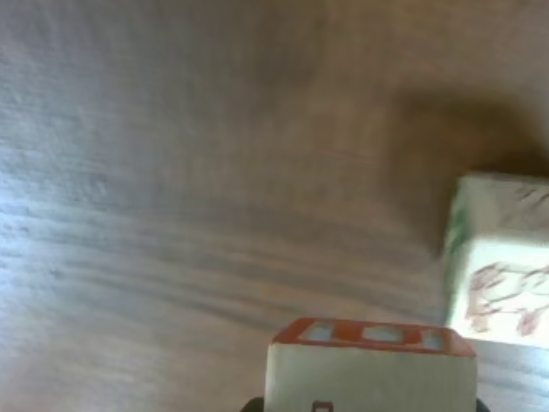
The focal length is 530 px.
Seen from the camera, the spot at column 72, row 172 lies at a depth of 15.8 cm.
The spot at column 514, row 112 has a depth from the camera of 12.0 cm.
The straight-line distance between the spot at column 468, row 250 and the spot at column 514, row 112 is 3.9 cm.
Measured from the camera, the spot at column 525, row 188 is 12.0 cm away.
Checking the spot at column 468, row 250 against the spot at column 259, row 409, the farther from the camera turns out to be the spot at column 468, row 250.
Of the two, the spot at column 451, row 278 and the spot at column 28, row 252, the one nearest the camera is the spot at column 451, row 278.
